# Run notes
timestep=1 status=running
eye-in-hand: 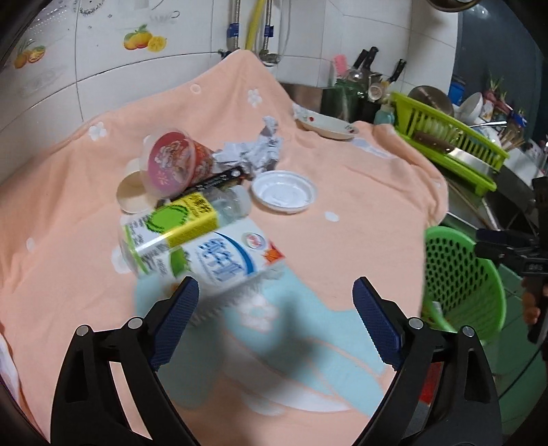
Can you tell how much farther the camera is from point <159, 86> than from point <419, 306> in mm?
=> About 129 mm.
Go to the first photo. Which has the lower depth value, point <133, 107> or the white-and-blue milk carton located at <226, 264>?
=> The white-and-blue milk carton located at <226, 264>.
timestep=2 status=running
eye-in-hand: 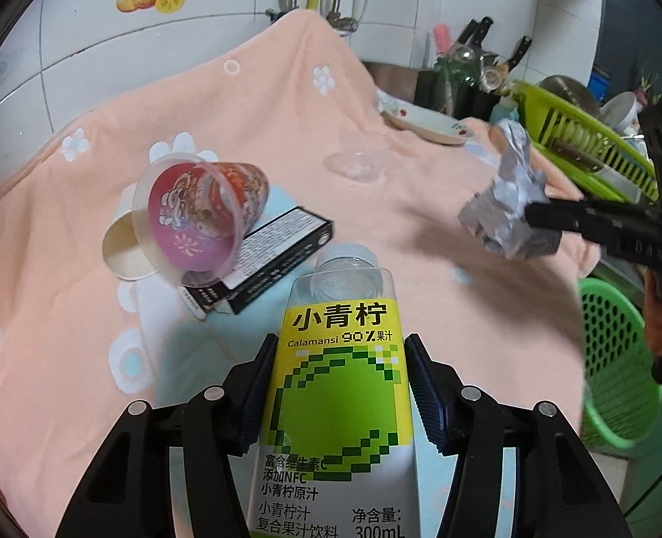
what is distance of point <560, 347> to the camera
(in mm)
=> About 172 mm.
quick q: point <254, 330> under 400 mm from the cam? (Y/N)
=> Y.
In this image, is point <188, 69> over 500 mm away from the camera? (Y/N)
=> N.
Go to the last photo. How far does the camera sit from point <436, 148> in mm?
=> About 397 mm.
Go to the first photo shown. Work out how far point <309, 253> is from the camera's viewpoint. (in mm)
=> About 241 mm.
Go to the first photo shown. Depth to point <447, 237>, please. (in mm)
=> About 347 mm.
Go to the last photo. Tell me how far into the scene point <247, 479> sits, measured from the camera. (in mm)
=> About 116 mm.
